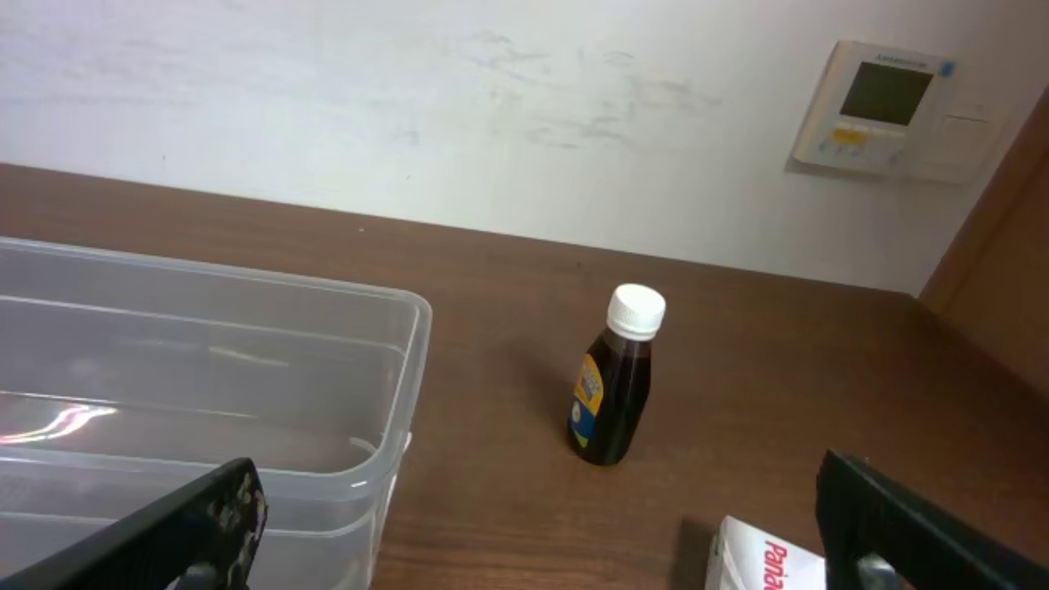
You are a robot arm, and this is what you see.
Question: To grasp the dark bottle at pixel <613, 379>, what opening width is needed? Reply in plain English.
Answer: Side to side, the width of the dark bottle at pixel <613, 379> is about 0.040 meters.

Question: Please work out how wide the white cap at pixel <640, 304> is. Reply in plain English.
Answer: The breadth of the white cap at pixel <640, 304> is about 0.029 meters.

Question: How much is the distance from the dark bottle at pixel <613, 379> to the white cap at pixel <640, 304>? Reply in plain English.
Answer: Straight-line distance, the dark bottle at pixel <613, 379> to the white cap at pixel <640, 304>: 0.048 meters.

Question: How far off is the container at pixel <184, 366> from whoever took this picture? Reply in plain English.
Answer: The container at pixel <184, 366> is at a depth of 0.296 meters.

